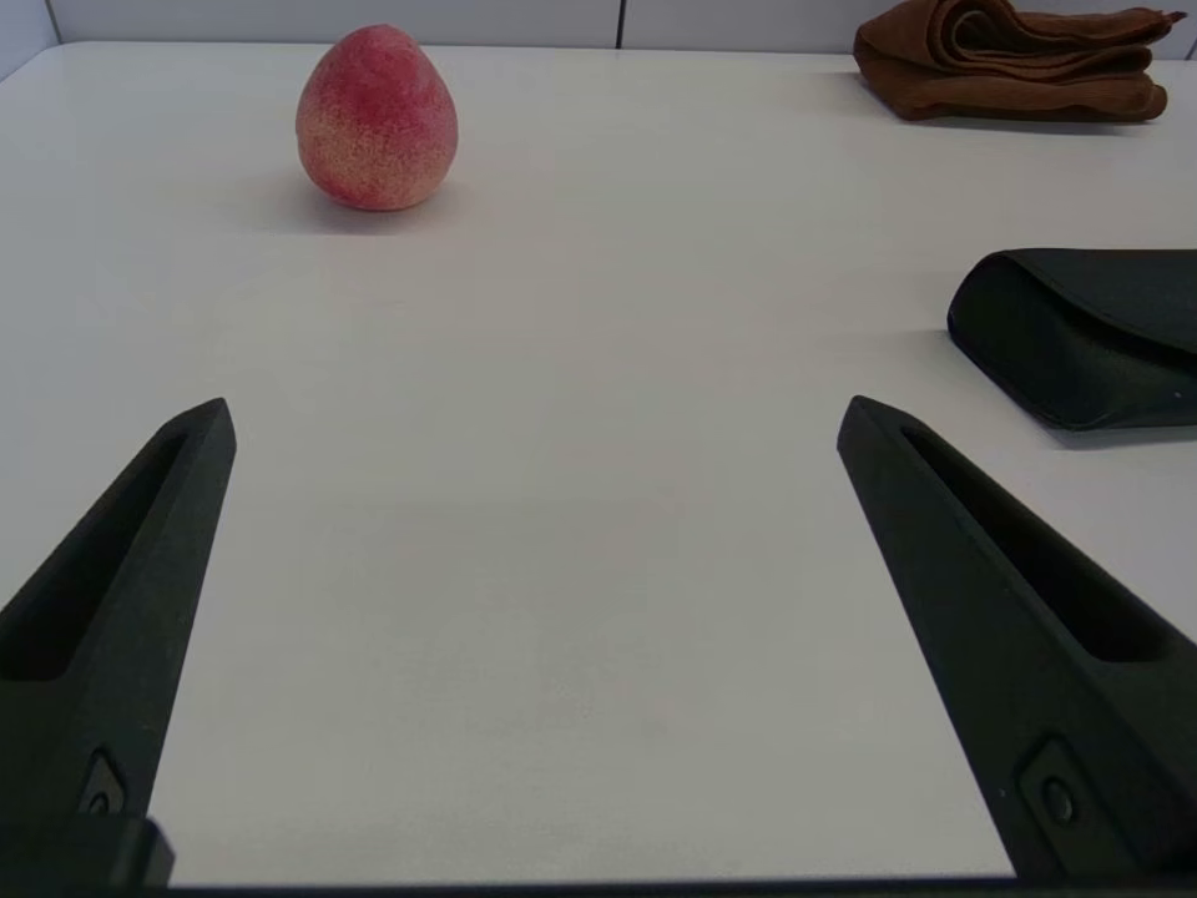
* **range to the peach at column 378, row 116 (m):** 0.34
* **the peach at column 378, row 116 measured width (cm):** 7
